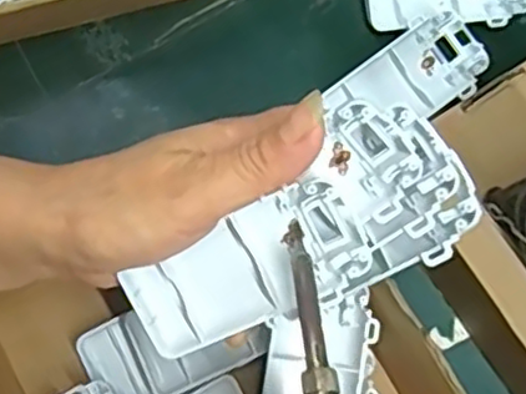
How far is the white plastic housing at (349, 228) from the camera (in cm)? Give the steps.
Opposite edges: (135, 312), (454, 152)
Real size ≈ 14.0 cm
Size in the image = √((454 − 135)² + (312 − 152)²) = 357 px
Focal length ≈ 760 px
Distance = focal length × real size ÷ size in the image = 760 × 14.0 ÷ 357 = 29.8 cm
